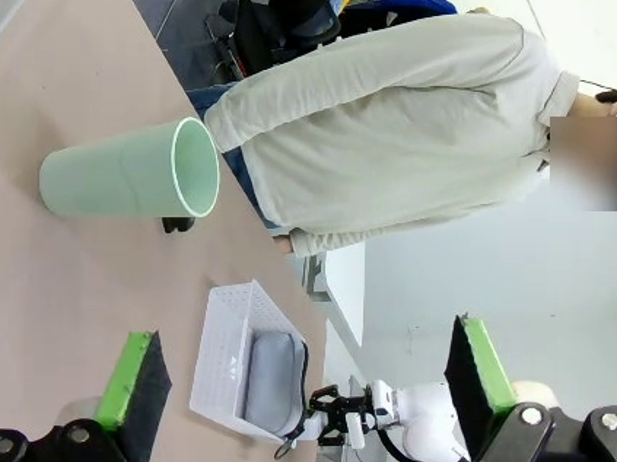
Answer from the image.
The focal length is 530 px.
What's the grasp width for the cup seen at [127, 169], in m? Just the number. 0.073
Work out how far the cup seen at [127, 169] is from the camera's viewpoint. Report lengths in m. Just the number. 0.431
